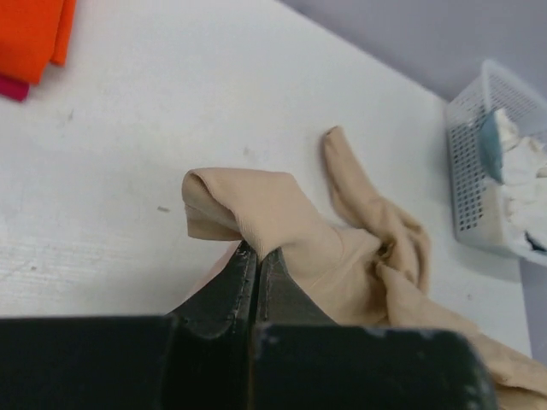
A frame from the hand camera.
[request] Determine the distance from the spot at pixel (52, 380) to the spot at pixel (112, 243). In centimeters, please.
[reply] 34.6 cm
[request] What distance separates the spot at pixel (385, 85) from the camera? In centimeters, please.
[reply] 64.3 cm
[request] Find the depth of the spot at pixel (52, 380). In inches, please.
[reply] 1.2 in
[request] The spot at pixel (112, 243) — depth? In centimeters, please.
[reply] 34.8 cm
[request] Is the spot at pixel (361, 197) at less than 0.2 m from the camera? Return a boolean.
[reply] false
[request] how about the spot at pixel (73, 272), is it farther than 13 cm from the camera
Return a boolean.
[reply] true
